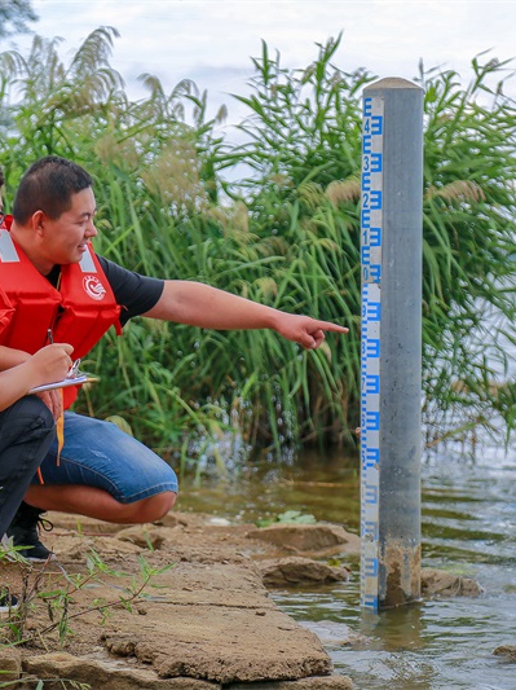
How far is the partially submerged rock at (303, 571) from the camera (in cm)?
496.1
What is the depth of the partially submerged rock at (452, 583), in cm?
488.7
